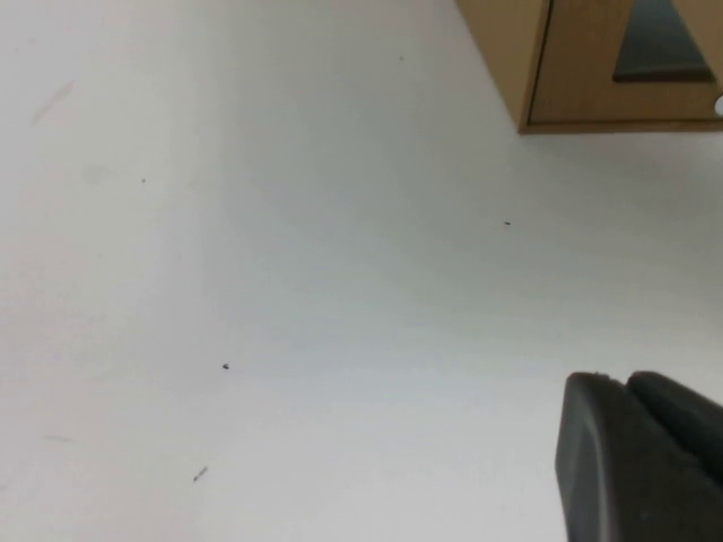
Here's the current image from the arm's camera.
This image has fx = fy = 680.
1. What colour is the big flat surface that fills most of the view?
It is white, with a slightly greyish tint in places.
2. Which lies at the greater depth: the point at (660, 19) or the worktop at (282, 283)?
point at (660, 19)
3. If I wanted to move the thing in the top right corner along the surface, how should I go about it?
Gently, holding its outer sides
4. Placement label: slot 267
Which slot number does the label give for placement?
Slot 267
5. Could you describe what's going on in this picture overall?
A mostly bare, pale surface with a few dark specks and scuffs fills the view. A brown, box-like object with a dark panel is partly visible at the top right. Dark gripper fingers poke in at the lower right.
